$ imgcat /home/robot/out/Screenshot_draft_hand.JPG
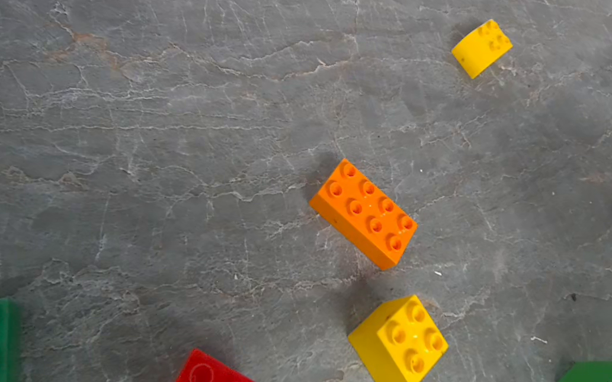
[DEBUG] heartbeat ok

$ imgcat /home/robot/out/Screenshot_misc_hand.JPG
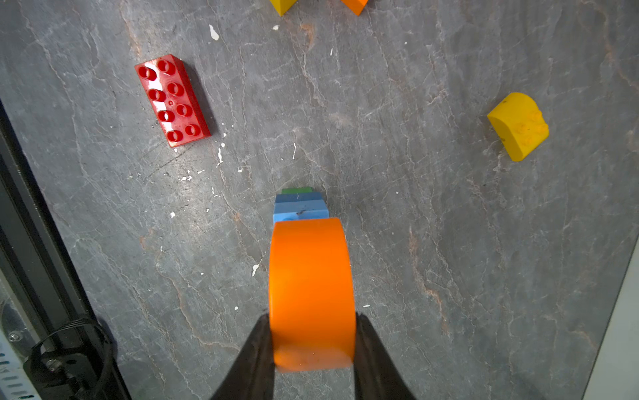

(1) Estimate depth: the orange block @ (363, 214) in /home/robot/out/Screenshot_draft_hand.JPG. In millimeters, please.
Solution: 241 millimeters
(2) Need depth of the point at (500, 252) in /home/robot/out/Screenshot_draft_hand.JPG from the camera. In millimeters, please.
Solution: 289 millimeters
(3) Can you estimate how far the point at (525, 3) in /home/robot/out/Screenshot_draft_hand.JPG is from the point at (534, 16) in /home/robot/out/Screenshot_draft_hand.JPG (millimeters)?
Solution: 17 millimeters
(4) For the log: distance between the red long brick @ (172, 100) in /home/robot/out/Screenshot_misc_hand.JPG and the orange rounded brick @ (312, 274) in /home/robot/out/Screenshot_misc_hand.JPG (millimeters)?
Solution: 188 millimeters
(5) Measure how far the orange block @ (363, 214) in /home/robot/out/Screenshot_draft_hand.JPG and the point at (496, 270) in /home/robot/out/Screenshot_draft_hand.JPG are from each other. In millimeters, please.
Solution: 121 millimeters
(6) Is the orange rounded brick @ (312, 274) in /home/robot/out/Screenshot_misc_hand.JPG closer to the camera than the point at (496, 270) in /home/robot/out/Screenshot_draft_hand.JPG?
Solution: Yes
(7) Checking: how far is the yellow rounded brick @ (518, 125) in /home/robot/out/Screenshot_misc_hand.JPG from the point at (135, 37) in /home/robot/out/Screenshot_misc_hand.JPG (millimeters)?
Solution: 364 millimeters
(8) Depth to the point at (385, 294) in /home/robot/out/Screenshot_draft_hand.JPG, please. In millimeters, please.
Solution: 249 millimeters
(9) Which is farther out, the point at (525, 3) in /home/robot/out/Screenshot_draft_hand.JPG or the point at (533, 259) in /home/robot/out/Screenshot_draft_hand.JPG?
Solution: The point at (525, 3) in /home/robot/out/Screenshot_draft_hand.JPG
